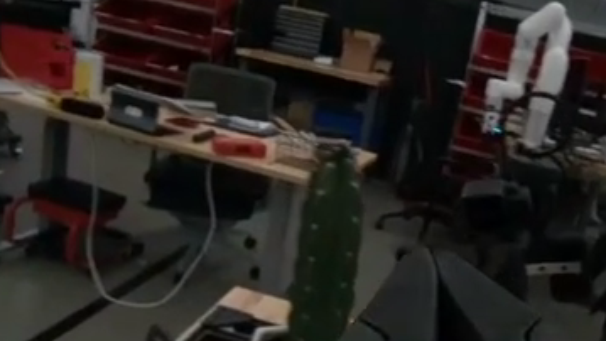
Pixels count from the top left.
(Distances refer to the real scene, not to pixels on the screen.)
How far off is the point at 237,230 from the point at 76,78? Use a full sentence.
Between the point at 76,78 and the point at 237,230, the distance is 1.28 m.
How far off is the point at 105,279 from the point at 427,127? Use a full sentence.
Between the point at 427,127 and the point at 105,279, the distance is 2.77 m.
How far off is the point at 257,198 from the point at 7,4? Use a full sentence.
Between the point at 7,4 and the point at 257,198, the distance is 1.50 m.
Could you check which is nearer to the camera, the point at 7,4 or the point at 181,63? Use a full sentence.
Depth-wise, of the point at 7,4 and the point at 181,63, the nearer is the point at 7,4.
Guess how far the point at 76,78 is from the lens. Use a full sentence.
By my estimate, the point at 76,78 is 2.62 m from the camera.
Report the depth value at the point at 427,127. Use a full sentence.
The photo places the point at 427,127 at a depth of 4.46 m.
